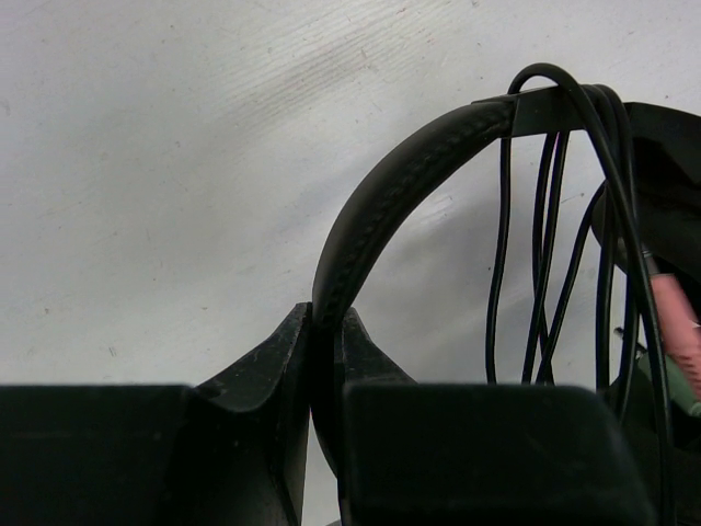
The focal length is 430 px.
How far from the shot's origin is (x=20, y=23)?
0.21 m

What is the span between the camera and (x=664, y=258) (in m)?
0.13

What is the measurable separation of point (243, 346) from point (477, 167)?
18.5 cm

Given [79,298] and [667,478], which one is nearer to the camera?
[667,478]

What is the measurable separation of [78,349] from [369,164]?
216mm

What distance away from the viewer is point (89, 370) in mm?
276

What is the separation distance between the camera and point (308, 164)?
0.818 ft

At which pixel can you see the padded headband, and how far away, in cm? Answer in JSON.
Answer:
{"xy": [383, 186], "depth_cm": 11.3}

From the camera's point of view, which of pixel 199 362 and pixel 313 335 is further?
pixel 199 362

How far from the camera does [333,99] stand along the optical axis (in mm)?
239

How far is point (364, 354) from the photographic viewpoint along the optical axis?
3.82 inches

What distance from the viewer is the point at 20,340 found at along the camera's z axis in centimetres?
26.5

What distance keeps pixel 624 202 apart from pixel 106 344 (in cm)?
28.3

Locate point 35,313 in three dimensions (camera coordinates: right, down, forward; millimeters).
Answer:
(-188, 29, 261)

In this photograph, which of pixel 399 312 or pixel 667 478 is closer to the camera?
pixel 667 478

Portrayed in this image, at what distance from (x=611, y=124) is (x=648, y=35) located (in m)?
0.19

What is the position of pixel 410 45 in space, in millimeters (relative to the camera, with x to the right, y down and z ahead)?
(37, -122, 234)

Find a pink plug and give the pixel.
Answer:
[674, 330]

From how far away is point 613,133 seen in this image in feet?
0.38
